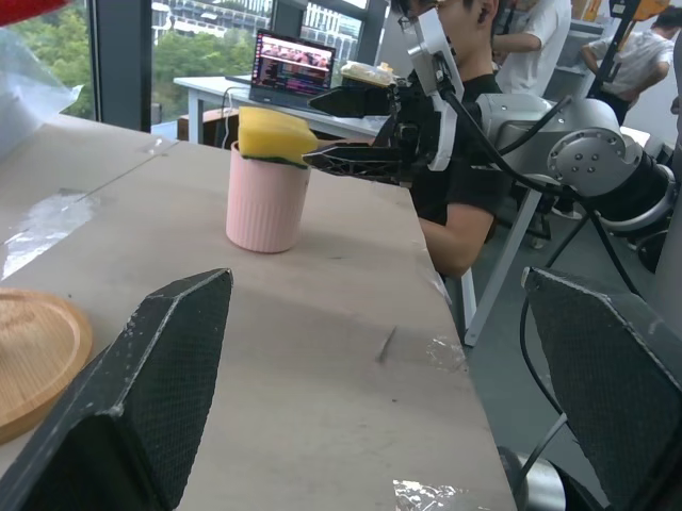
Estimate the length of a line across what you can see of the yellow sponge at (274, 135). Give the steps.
Real size ≈ 6.6 cm
Endpoints: (238, 130), (317, 141)
Size in the image = √((317 − 238)² + (141 − 130)²) = 80 px
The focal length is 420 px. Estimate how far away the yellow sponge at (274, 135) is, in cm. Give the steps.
Depth = focal length × real size / size in the image = 420 × 6.6 / 80 = 34.6 cm
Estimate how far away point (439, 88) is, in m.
0.303
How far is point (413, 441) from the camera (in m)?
0.252
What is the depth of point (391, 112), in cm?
37.1
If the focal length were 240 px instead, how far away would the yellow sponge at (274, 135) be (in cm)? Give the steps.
Depth = focal length × real size / size in the image = 240 × 6.6 / 80 = 19.8 cm
